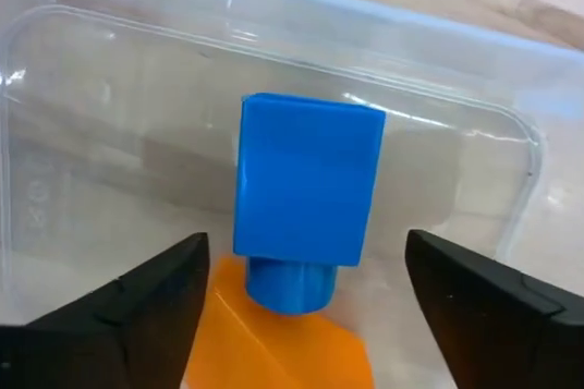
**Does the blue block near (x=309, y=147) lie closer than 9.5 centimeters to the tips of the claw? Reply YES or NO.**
YES.

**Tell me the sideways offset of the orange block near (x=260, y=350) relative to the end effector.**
Left 17 millimeters.

